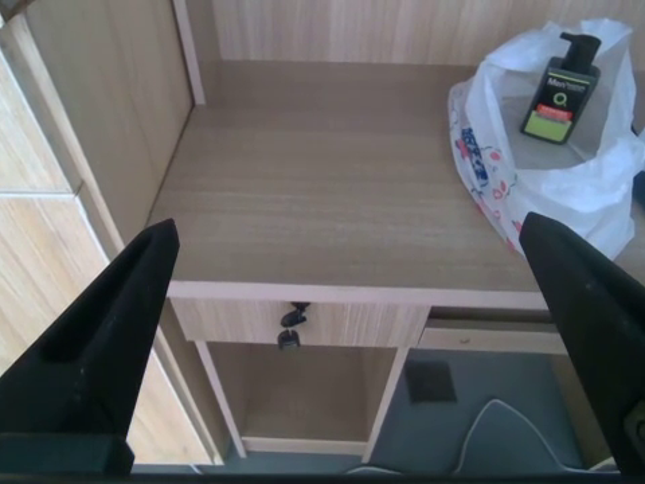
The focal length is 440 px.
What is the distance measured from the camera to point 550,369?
115.6 cm

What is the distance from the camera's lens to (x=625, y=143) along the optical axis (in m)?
0.38

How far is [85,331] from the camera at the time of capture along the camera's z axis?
0.289ft

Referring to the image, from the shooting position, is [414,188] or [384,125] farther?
[384,125]

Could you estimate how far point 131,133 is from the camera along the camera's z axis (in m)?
0.45

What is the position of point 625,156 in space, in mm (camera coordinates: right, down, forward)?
(245, -69, 373)

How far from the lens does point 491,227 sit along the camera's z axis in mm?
505

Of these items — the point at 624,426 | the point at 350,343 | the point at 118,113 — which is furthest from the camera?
the point at 350,343

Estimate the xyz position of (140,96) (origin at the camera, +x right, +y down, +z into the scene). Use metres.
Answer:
(-0.194, -0.154, 0.467)

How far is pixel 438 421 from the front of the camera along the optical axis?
1.06m

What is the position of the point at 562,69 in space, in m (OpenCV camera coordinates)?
(0.286, -0.207, 0.550)

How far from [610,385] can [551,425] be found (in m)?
1.16

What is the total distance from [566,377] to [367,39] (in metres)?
0.92

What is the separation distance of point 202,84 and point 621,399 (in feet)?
2.10

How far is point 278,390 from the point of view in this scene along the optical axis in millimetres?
946

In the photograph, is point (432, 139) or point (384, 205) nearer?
point (384, 205)

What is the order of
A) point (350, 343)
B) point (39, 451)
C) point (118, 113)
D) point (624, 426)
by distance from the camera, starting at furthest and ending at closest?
point (350, 343), point (118, 113), point (624, 426), point (39, 451)

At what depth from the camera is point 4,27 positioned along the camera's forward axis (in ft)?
0.90

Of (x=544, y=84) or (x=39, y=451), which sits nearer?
(x=39, y=451)

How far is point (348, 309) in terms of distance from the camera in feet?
1.61

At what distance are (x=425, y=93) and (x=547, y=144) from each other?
7.46 inches

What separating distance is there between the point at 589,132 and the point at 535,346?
0.28 meters

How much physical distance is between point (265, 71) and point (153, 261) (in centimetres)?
66.1
